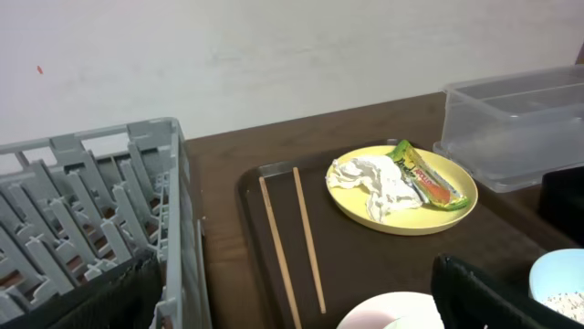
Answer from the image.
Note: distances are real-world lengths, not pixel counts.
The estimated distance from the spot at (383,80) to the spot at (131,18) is 502 millimeters.
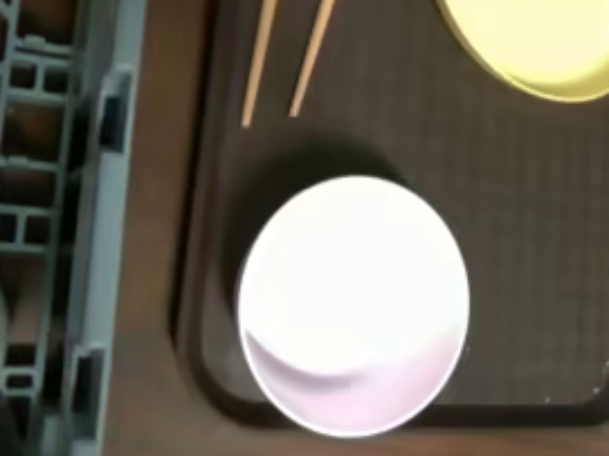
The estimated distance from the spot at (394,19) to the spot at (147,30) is 141 millimeters.
